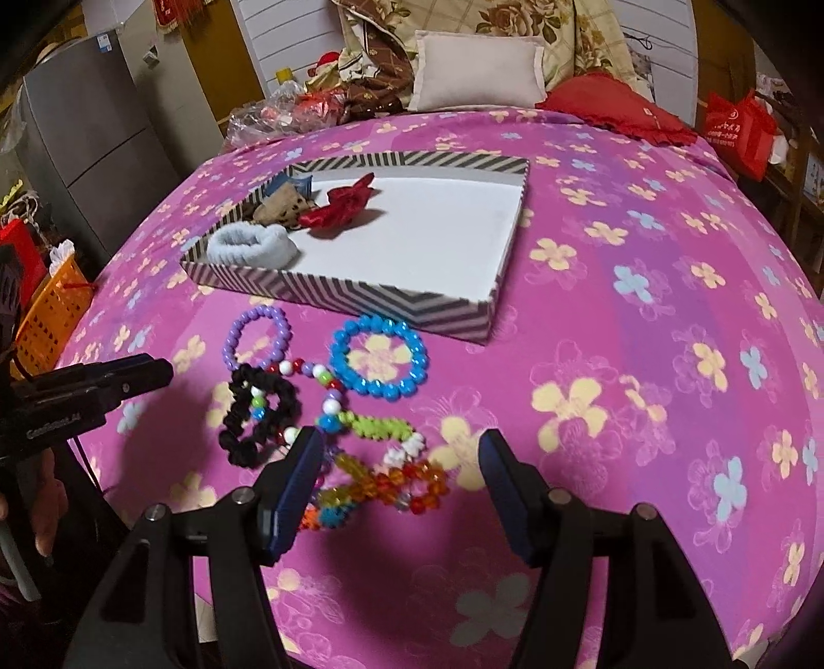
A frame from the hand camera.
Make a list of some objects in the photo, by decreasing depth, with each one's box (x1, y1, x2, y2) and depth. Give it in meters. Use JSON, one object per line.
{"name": "red hair bow", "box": [298, 173, 376, 230], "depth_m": 0.286}
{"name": "light blue scrunchie", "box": [207, 221, 298, 270], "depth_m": 0.259}
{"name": "multicolored bead bracelet", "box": [222, 305, 292, 372], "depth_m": 0.207}
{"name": "blue bead bracelet", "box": [330, 314, 430, 402], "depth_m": 0.198}
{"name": "striped box lid", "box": [180, 151, 529, 343], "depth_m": 0.172}
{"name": "black scrunchie", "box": [219, 363, 301, 469], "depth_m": 0.159}
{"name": "multicolored bead bracelet", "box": [269, 358, 346, 434], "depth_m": 0.157}
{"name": "orange bead bracelet", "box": [301, 460, 450, 530], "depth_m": 0.136}

